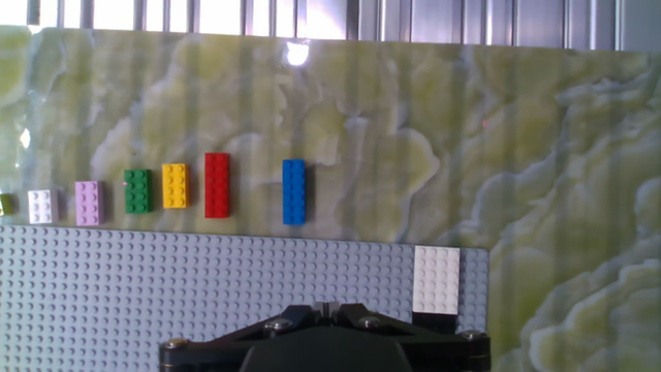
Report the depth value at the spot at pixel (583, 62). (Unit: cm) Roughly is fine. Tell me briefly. Looking through the camera, the spot at pixel (583, 62) is about 35 cm away.
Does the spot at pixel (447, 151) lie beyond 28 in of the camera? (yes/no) no
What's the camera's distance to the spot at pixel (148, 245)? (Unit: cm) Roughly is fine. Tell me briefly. The camera is separated from the spot at pixel (148, 245) by 34 cm.
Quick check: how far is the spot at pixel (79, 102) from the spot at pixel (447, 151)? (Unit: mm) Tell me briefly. The spot at pixel (79, 102) and the spot at pixel (447, 151) are 277 mm apart.
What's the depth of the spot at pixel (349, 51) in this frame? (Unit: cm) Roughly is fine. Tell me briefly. Measured from the camera, the spot at pixel (349, 51) is 35 cm away.
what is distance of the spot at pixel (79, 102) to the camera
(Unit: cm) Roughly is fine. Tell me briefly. The spot at pixel (79, 102) appears at a camera distance of 35 cm.
